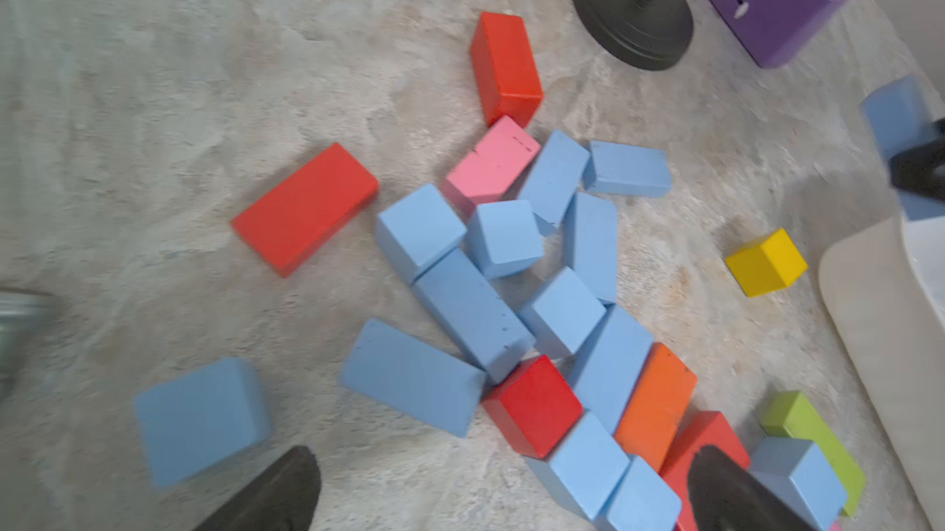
To move the blue block near (201, 415) toward the frame edge it is already nearest, should the wrist yaw right or left?
a) left
b) right
=> b
If you pan a magnifier downward starting at the photo's top edge, which of the blue cube near (418, 231) or the blue block near (201, 415) does it pass over first?
a) the blue block
b) the blue cube
=> b
If the image centre were the origin and the x-axis pointed left, would the blue block near (201, 415)'s x value be positive or negative?
a) positive
b) negative
=> a
If y increases upward from the bottom of the image, is the y of the blue cube near (418, 231) minus the y of the blue block near (201, 415) positive or negative?
a) positive
b) negative
=> a
